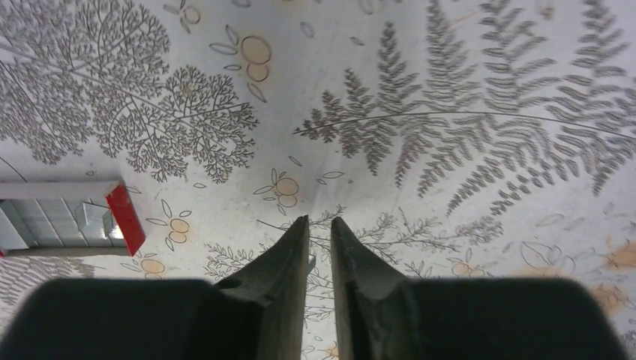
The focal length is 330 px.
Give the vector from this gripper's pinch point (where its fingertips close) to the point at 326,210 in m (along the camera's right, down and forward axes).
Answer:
(0.003, -0.005, 0.008)

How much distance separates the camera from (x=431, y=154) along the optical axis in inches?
5.53

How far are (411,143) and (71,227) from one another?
0.166 meters

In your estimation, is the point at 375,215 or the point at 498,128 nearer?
the point at 498,128

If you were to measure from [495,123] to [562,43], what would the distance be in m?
0.034

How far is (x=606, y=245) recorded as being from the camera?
0.166 m

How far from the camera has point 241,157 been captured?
143 mm

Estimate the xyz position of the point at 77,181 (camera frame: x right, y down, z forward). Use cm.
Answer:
(-11.5, -0.1, 15.1)

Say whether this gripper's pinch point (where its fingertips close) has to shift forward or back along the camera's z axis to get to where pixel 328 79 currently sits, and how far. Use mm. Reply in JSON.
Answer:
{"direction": "back", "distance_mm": 25}

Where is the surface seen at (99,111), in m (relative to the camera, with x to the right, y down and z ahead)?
(-0.092, -0.030, 0.133)

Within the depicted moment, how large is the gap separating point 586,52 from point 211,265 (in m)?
0.193

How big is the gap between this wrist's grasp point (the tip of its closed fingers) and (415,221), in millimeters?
49

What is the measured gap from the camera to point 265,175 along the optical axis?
14.7cm

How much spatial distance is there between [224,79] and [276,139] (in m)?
0.031

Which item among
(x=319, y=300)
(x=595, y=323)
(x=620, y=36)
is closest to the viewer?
(x=595, y=323)

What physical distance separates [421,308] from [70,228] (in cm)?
18.4

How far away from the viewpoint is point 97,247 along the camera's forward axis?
0.536ft

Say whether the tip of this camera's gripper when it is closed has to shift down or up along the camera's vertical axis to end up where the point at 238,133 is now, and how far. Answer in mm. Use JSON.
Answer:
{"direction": "up", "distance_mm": 40}

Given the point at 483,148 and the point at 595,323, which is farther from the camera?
the point at 483,148

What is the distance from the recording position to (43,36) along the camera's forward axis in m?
0.118

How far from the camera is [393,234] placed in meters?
0.164

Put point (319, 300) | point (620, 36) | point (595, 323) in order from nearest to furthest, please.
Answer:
point (595, 323) < point (620, 36) < point (319, 300)

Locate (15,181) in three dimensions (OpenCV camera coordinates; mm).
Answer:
(-145, -1, 152)

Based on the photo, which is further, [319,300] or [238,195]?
[319,300]

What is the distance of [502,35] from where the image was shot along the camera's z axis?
0.115 meters

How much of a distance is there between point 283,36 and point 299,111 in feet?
0.094

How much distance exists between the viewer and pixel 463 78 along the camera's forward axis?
12.3 centimetres
